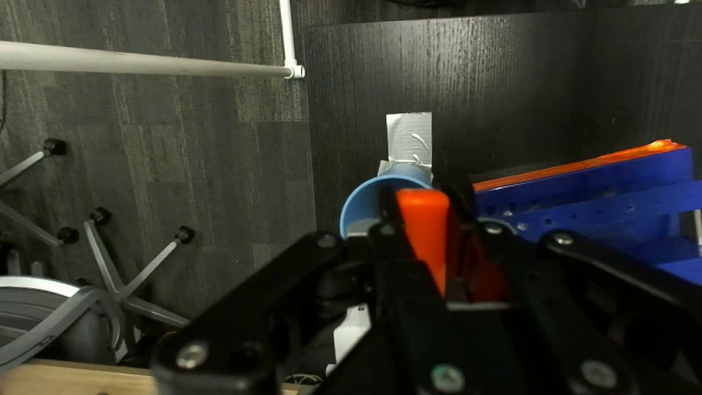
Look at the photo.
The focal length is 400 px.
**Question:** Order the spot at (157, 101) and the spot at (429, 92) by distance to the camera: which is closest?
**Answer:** The spot at (429, 92)

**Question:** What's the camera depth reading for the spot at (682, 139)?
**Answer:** 0.38m

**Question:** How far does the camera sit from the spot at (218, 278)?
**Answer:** 1.66m

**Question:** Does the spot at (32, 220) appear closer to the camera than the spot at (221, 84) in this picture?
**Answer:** No

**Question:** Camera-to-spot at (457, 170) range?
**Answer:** 0.43m

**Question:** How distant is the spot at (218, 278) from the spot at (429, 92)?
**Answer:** 1.47m

